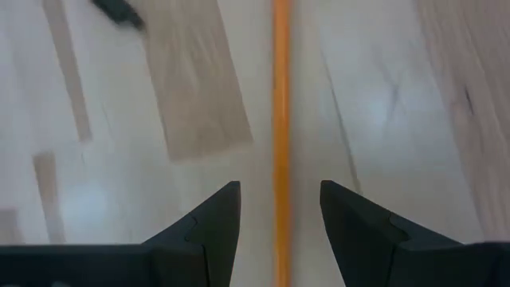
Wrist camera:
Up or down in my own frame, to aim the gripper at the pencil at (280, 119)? up
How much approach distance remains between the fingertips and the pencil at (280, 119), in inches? 0.9 inches
